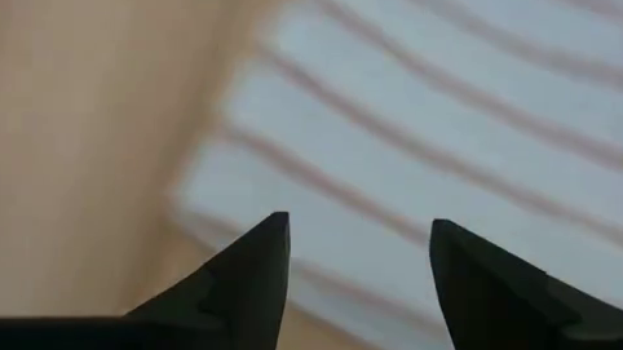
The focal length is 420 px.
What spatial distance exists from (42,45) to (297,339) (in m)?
0.142

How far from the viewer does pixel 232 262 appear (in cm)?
7.6

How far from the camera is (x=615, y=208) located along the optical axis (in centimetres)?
18.9

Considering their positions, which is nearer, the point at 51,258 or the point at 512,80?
the point at 51,258

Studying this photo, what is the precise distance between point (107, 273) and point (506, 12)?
0.203 metres

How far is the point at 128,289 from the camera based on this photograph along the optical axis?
0.146m

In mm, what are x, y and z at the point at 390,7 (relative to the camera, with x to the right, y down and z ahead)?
(35, -74, 181)

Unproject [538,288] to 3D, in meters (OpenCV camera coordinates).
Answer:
(0.037, 0.019, 0.068)

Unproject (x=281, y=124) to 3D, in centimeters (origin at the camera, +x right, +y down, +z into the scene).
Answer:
(-1.2, -2.0, 16.4)

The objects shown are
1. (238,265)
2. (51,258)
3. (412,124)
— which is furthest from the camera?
(412,124)

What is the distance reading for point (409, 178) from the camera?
0.171 meters

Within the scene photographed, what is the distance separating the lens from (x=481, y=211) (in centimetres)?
17.5

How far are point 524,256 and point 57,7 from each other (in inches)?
8.30

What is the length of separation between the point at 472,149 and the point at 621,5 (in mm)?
123

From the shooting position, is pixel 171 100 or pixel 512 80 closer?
pixel 171 100

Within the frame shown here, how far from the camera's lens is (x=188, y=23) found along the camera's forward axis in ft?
0.537

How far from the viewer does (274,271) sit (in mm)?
83

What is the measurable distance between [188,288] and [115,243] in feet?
0.311

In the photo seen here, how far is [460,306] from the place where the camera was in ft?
0.286

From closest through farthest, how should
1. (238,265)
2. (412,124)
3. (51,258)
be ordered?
(238,265) → (51,258) → (412,124)

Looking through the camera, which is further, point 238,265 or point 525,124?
point 525,124

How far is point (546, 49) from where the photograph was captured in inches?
7.64

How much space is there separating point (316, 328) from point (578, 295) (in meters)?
0.106
